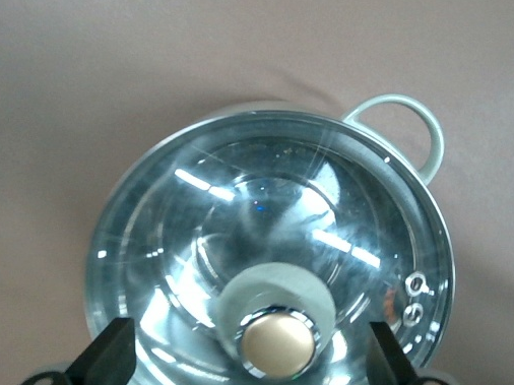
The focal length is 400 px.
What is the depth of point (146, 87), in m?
0.356
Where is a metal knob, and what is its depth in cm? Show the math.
Location: (276, 341)
Opposite edges: (249, 325), (308, 364)
Size in the image = √((308 - 249)² + (364 - 325)²) = 71 px
Real size ≈ 3.8 cm
Depth = focal length · real size / size in the image = 400 · 3.8 / 71 = 21.4 cm
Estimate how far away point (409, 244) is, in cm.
26.8
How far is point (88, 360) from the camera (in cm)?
11.8
